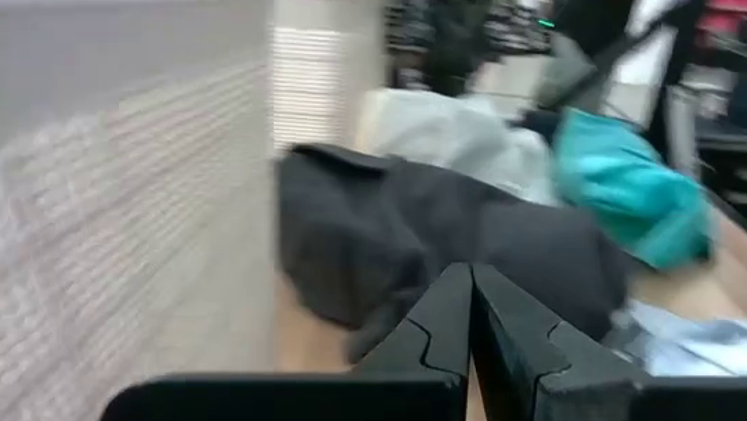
Hey, is the hand aimed at the cloth near (x=443, y=132) to within about 10 mm? Yes or no? no
What depth would a depth sensor at the camera report for the cloth near (x=443, y=132) in millimeters? Just the number. 458
Check whether the dark garment near (x=388, y=218) sits less than 400 mm away from the jaw tips. Yes or no? yes
How far away along the pointing direction is the teal garment near (x=645, y=201) from the gripper fingertips in millimeters? Just the number. 298
how much to nudge the hand left or right for the teal garment near (x=645, y=201)
Give it in millimeters. Just the number. Use signs: + is right. +187
